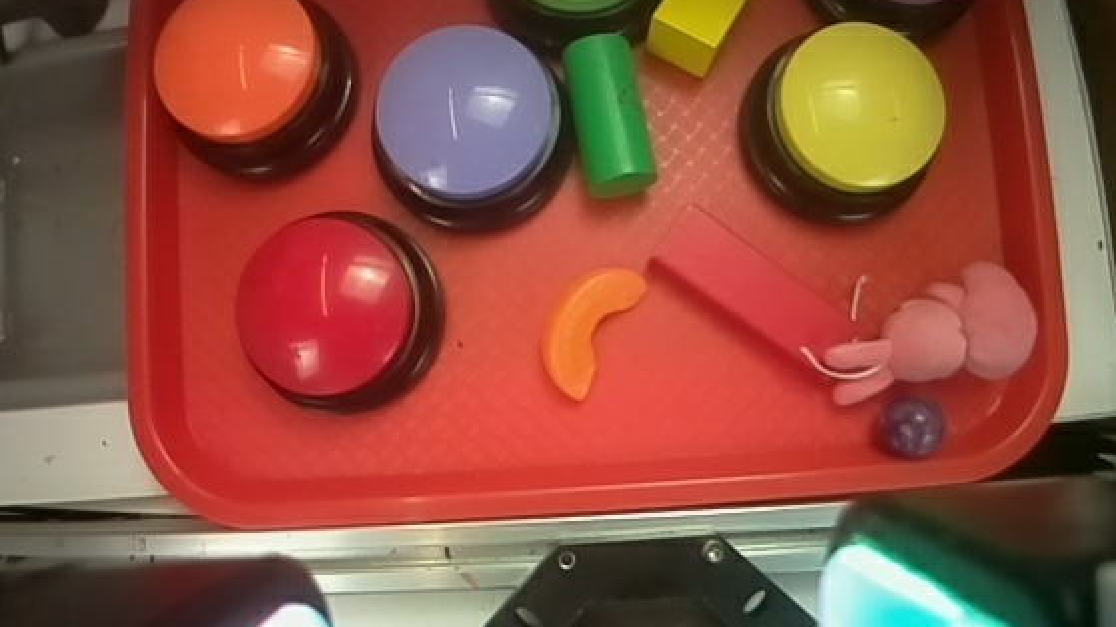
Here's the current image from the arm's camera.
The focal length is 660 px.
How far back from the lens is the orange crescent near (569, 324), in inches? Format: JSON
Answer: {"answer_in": 10.9}
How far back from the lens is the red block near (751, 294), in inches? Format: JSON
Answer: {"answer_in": 11.0}
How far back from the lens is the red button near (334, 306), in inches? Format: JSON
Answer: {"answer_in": 10.0}
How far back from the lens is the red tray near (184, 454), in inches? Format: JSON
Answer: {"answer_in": 10.8}
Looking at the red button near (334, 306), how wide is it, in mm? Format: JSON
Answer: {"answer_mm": 80}
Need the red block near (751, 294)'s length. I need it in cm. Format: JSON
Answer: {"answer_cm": 8.5}
